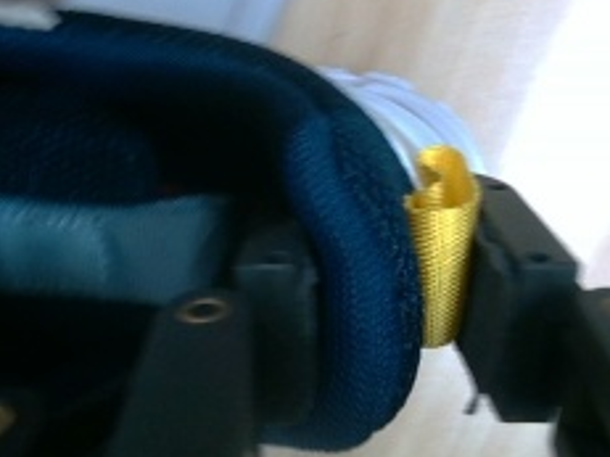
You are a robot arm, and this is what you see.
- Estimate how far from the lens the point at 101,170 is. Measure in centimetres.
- Approximately 10.1 centimetres.
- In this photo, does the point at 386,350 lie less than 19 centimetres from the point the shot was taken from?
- yep
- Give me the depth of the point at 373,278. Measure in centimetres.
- The camera is 8.8 centimetres from the point at 373,278.
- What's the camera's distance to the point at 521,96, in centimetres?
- It's 17.8 centimetres away.
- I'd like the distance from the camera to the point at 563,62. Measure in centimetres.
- Looks like 17.7 centimetres.
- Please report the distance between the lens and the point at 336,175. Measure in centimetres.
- The depth is 9.1 centimetres.
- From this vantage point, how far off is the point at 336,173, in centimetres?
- 9.1 centimetres from the camera.
